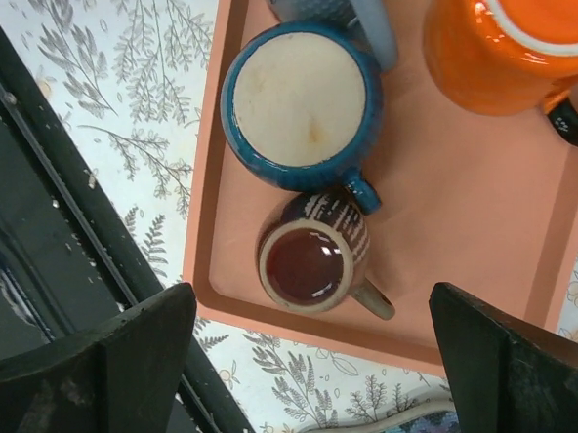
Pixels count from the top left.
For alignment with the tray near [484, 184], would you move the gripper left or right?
Right
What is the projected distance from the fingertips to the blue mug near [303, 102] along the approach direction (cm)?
Roughly 9.5 centimetres
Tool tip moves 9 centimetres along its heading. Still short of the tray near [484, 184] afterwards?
Yes
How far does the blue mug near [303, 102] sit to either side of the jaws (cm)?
0.5 centimetres left
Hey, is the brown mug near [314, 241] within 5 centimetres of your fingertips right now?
Yes
